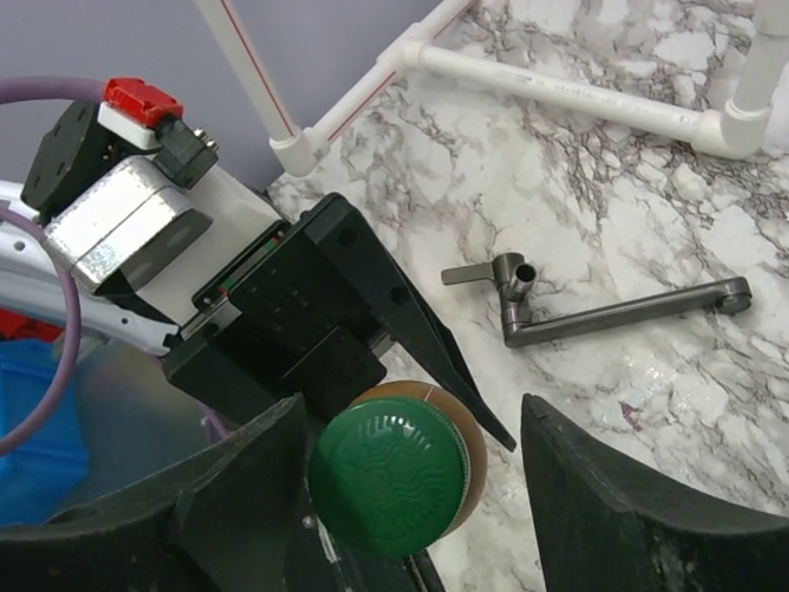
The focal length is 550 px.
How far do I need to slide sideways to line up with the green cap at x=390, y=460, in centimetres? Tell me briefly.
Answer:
Around 0.5 cm left.
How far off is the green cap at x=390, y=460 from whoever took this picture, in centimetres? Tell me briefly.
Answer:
The green cap at x=390, y=460 sits about 13.4 cm away.
